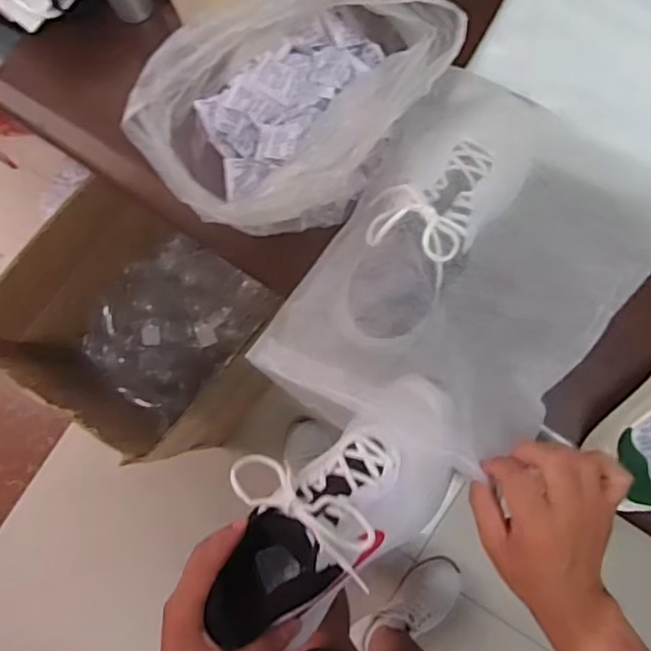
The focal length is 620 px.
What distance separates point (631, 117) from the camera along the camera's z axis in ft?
2.024

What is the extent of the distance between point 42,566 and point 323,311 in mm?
1263

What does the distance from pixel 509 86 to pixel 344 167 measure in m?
0.235

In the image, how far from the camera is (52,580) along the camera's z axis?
4.789 ft

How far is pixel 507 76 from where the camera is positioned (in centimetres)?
64.5

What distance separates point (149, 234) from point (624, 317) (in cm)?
78.1

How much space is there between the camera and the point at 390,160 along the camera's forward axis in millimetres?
623

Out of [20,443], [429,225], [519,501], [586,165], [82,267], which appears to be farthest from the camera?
[20,443]

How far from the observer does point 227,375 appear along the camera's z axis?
0.990 meters

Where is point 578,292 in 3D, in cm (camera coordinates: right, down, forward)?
(21.7, -2.8, 53.2)

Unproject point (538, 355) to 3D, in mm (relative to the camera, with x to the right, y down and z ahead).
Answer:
(184, 26, 534)

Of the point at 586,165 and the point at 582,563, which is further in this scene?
the point at 586,165

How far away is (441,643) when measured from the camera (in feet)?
4.413

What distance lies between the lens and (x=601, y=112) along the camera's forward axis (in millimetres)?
623

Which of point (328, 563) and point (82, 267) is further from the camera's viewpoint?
point (82, 267)

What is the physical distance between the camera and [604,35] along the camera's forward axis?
0.628m

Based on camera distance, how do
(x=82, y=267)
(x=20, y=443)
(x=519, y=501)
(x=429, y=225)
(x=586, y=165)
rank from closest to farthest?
(x=519, y=501)
(x=429, y=225)
(x=586, y=165)
(x=82, y=267)
(x=20, y=443)

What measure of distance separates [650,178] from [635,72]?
0.359 feet

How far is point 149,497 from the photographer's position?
1.480 m

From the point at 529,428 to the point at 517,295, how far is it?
0.375 ft

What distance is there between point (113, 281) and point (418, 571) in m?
0.926

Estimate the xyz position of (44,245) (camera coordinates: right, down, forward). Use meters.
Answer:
(-0.393, -0.112, 0.875)
